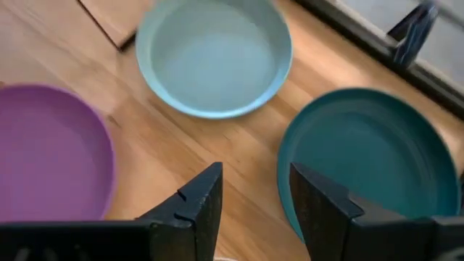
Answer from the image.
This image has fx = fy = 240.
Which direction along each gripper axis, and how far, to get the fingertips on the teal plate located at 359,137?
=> right 13.7 centimeters, down 5.0 centimeters and forward 16.5 centimeters
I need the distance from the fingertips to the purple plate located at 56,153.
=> 26.0 centimeters
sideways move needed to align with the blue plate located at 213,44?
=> left 4.1 centimeters
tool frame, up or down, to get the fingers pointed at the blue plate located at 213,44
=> up
